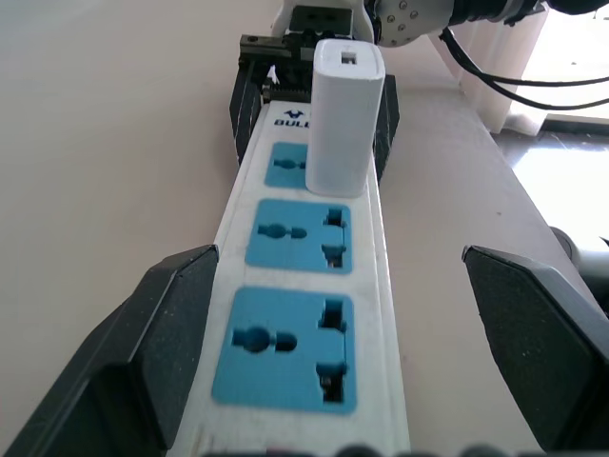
Input: In this image, is the white charger narrower than 0.05 m?
1) No
2) Yes
Output: 2)
Input: Measure longest side of the white charger.
1) 0.030 m
2) 0.058 m
3) 0.209 m
4) 0.110 m
Output: 2)
